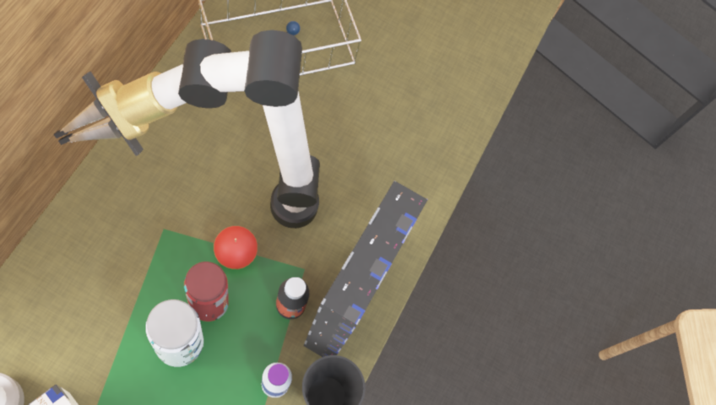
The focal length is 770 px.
Judge whether the jar seen at (x=207, y=290) lies more than 80 cm away from the camera. Reply YES or NO. YES
Let me know the depth of the bottle seen at (x=292, y=298). Round it. Around 113 cm
How far off is the spot at pixel (x=633, y=259) from whoever took this picture? Round it. Around 241 cm
From where this photo was taken, how far away is the spot at pixel (x=293, y=208)? Round it. Around 124 cm
What's the z-distance of the spot at pixel (x=52, y=393) from the camera? Round it. Around 104 cm
